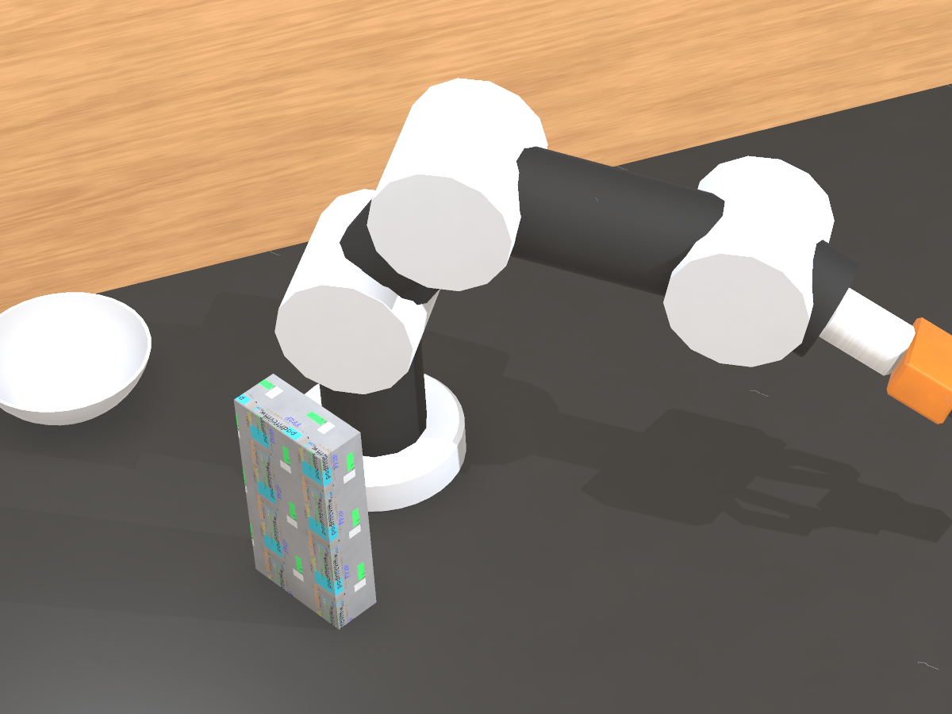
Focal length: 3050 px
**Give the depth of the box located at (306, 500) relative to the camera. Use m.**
About 2.23 metres from the camera.

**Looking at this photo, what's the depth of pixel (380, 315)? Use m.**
Close to 2.26 metres.

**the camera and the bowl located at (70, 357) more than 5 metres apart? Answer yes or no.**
No.

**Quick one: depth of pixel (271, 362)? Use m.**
Estimated at 2.53 metres.

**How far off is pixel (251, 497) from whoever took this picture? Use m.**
Depth: 2.29 metres.

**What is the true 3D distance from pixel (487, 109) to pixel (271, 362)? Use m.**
My estimate is 0.40 metres.

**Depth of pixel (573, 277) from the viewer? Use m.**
The camera is 2.60 metres from pixel (573, 277).

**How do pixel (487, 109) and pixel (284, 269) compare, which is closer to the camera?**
Pixel (487, 109), by the look of it.

